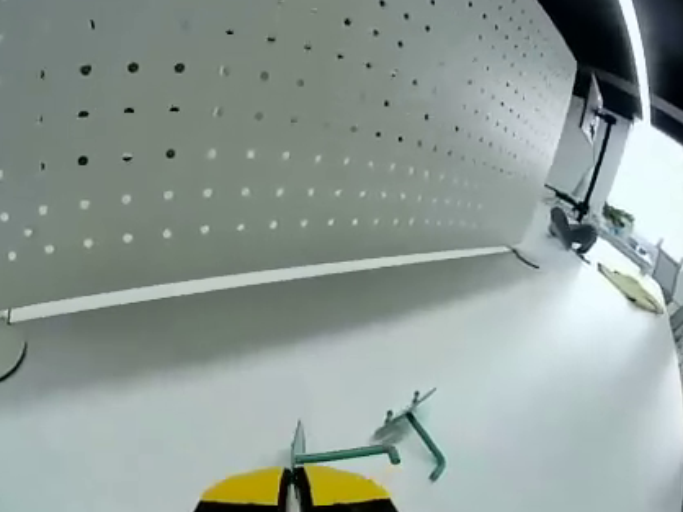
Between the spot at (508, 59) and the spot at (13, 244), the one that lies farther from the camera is the spot at (508, 59).
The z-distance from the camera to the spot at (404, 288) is 32.1 cm.
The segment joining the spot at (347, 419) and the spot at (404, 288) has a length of 16.9 cm.
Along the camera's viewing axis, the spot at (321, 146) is 23.7 cm out.
